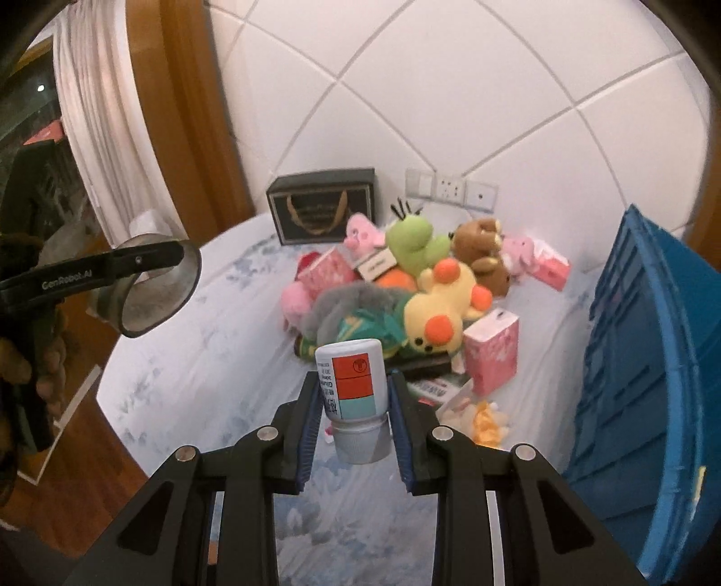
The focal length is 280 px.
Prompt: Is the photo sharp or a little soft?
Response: A little soft and grainy

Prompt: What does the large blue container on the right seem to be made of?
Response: Plastic

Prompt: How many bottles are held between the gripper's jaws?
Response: One

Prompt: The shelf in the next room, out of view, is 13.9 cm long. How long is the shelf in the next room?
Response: 13.9 cm

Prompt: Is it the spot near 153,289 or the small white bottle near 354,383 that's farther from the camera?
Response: spot near 153,289

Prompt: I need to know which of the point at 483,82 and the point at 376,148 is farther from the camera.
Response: point at 376,148

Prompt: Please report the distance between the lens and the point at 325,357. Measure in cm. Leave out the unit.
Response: 10.5

